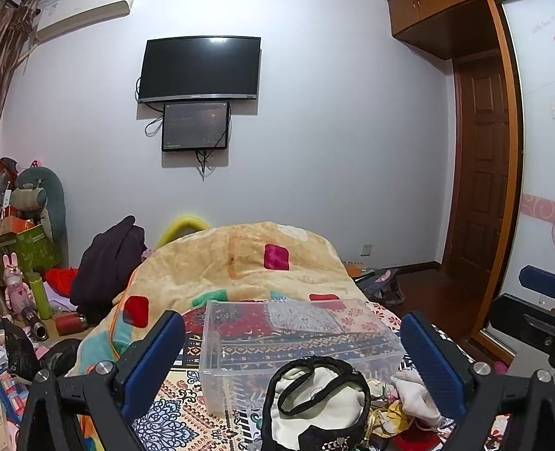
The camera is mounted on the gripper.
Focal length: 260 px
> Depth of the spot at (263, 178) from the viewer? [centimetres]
162.6 cm.
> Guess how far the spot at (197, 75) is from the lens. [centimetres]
130.0 cm.
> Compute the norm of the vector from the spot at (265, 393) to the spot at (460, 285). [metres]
2.257 m.
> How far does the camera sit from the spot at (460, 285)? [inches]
71.0 in.
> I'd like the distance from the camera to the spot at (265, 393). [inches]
9.7 in.
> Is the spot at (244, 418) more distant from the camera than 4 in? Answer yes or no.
Yes.
